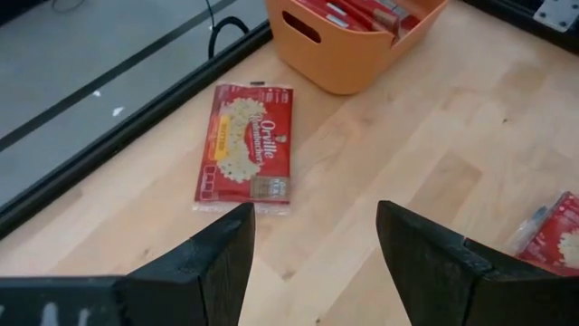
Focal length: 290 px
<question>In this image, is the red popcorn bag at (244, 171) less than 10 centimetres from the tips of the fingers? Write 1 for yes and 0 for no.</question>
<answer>0</answer>
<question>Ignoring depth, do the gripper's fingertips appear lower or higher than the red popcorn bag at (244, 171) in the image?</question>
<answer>lower</answer>
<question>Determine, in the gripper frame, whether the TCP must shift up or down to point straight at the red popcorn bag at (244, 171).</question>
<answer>down</answer>
